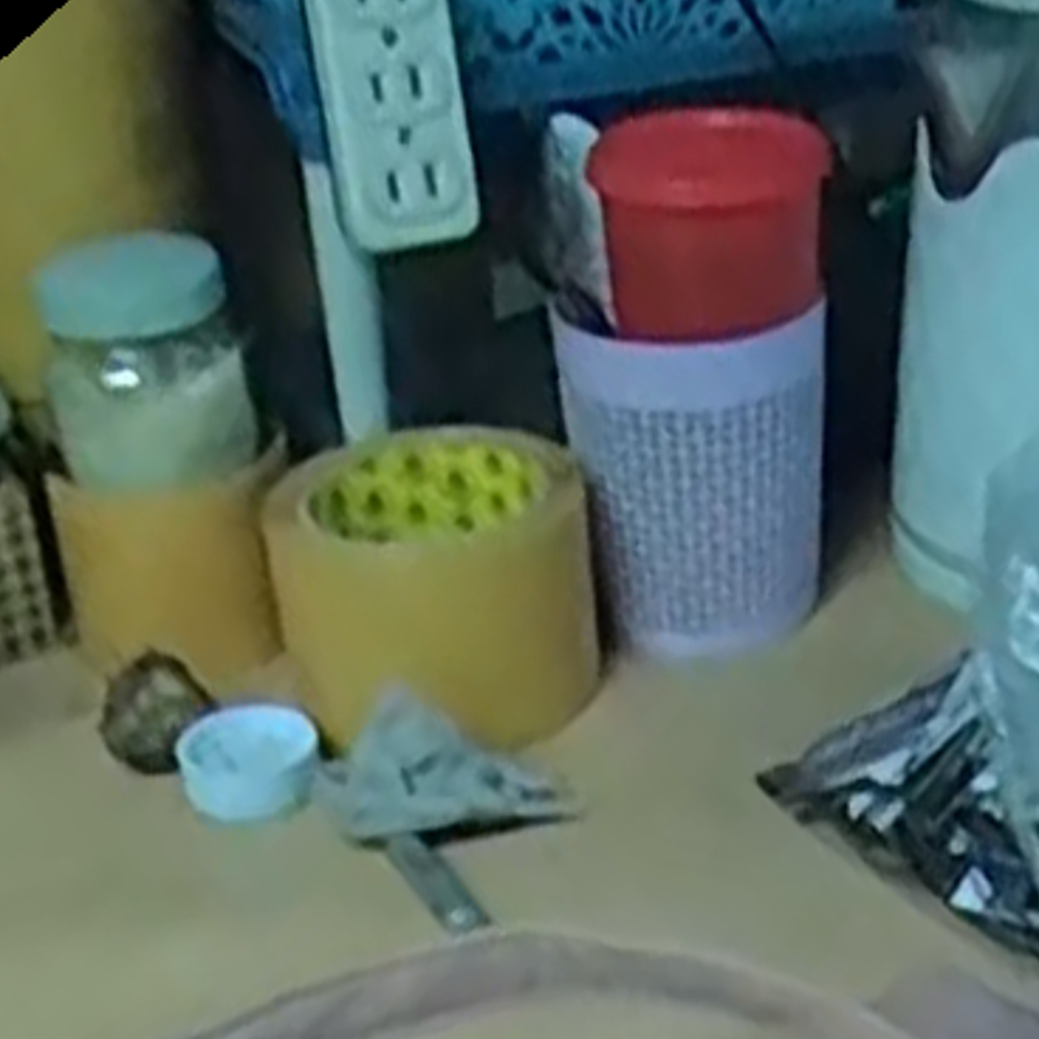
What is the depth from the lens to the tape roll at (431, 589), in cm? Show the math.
Opposite edges: (274, 586), (596, 586)
Physical size parallel to the image plane ≈ 10.6 cm
Size in pixels = 596 - 274 = 322 px
Focal length ≈ 2050 px
Depth = focal length · physical size / size in pixels = 2050 · 10.6 / 322 = 67.5 cm
